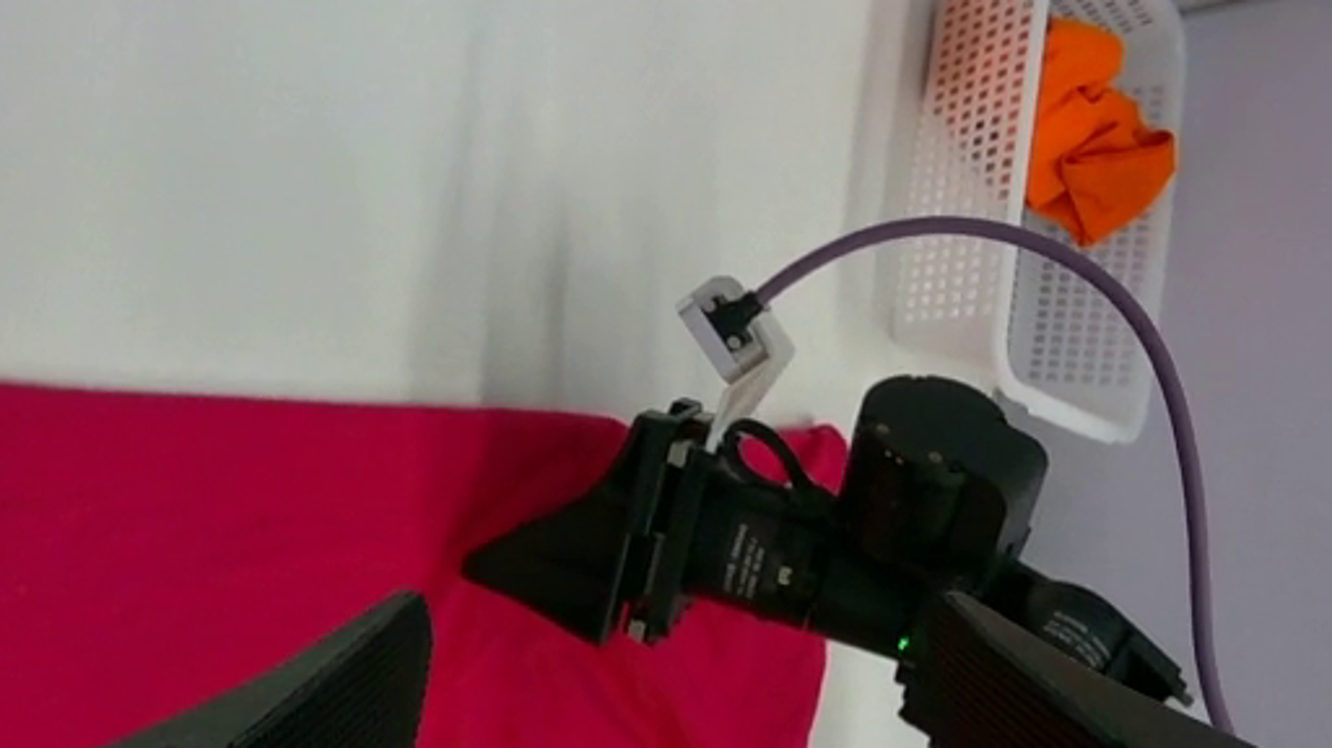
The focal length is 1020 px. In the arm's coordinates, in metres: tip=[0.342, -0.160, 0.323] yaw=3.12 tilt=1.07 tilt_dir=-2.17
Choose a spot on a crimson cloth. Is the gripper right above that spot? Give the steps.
Crimson cloth: at (92, 559)
Spot straight below the gripper: (77, 500)
Error right in the image ≈ 0.004 m
Error up in the image ≈ -0.022 m
Image right, in the arm's axes = (cos(yaw), sin(yaw)) = (cos(3.12), sin(3.12)) = (-1.000, 0.022)
Image up, in the arm's axes = (-sin(yaw), cos(yaw)) = (-0.022, -1.000)
Move = error right * image right + error up * image up = 0.004 * (-1.000, 0.022) + (-0.022) * (-0.022, -1.000) = (-0.004, 0.022) m
New position = tip + move = (0.342, -0.160) + (-0.004, 0.022) = (0.338, -0.138) m
Distance to move = sqrt((-0.004)^2 + 0.022^2) = 0.022 m
Lined up (within 0.02 m)? 0.022 >= 0.02, so no
